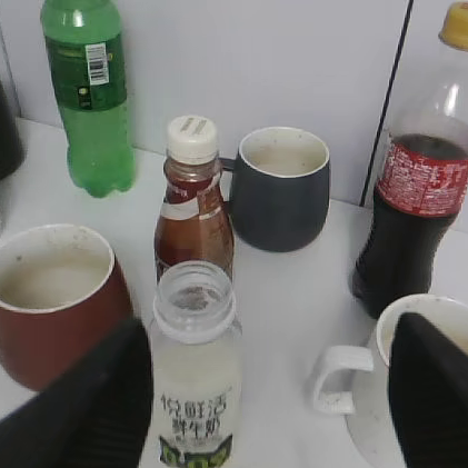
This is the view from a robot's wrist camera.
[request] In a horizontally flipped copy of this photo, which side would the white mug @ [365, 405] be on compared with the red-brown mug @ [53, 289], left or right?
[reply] Left.
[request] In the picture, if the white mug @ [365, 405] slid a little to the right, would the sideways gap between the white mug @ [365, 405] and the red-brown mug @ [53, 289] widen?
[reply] Yes.
